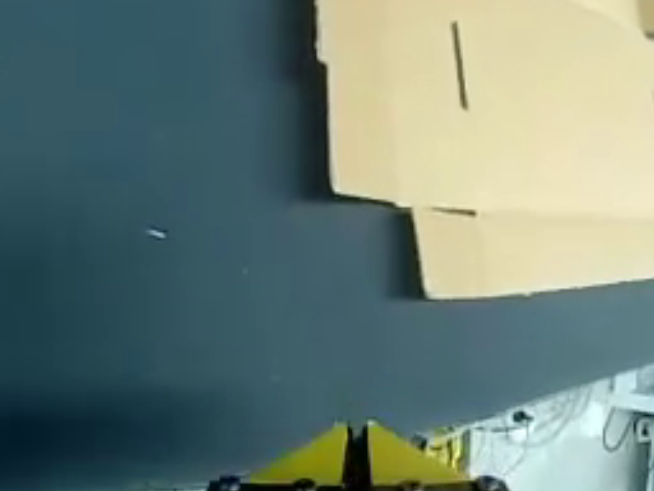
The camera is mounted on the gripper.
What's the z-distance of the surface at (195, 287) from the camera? Roughly 175 mm.
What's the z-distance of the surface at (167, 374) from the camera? Roughly 167 mm.
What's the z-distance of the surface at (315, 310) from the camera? Roughly 193 mm.
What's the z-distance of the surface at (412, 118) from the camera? Roughly 221 mm.
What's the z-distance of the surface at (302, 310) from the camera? Roughly 191 mm.
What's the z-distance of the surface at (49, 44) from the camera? Roughly 157 mm.
